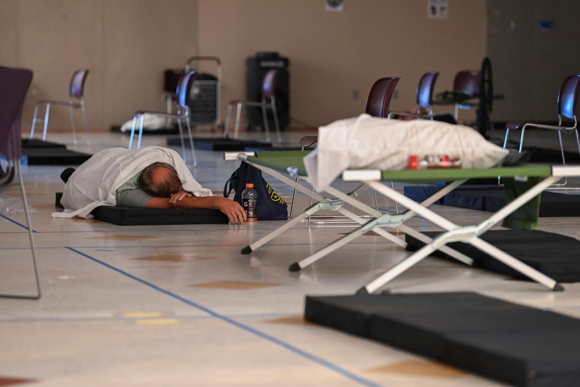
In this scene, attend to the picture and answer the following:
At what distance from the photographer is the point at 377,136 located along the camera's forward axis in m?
4.58

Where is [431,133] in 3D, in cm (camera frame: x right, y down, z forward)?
(42, -18, 474)

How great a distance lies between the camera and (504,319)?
147 inches

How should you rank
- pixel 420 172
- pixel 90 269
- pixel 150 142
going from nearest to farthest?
pixel 420 172 < pixel 90 269 < pixel 150 142

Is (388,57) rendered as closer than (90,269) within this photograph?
No

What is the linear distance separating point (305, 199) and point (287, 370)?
620 cm

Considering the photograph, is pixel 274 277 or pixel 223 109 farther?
pixel 223 109

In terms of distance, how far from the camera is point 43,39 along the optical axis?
78.0 feet

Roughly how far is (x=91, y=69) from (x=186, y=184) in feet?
54.9

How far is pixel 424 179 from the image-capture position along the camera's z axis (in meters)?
4.57

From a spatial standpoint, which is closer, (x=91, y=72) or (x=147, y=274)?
(x=147, y=274)

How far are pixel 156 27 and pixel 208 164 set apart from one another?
10883mm

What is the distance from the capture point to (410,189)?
9.47 meters

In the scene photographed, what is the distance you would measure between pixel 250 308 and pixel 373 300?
0.40 meters

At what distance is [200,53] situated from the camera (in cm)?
2493

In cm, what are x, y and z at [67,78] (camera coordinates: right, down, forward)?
(-332, -172, 2405)

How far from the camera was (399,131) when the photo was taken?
184 inches

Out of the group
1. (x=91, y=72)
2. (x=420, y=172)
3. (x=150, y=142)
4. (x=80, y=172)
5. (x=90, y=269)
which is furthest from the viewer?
(x=91, y=72)

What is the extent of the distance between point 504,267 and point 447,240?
615 millimetres

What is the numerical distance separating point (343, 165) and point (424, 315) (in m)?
0.85

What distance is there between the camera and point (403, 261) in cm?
459

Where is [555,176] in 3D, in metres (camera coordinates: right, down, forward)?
(0.78, -0.05, 4.76)

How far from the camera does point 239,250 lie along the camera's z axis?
6.08m
